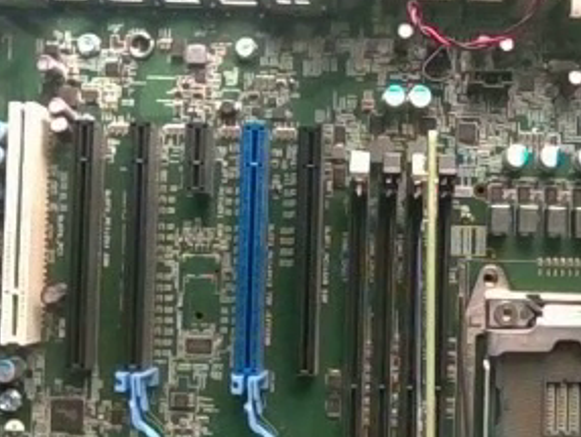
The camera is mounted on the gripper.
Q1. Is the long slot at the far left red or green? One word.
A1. White

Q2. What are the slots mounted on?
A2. A green circuit board

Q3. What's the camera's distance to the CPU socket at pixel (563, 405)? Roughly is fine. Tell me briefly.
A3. Looks like 28 centimetres.

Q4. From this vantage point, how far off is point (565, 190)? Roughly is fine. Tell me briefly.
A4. Close to 29 centimetres.

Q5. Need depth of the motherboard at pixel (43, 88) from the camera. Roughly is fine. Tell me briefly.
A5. 31 centimetres, roughly.

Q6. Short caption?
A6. Close-up of a computer motherboard

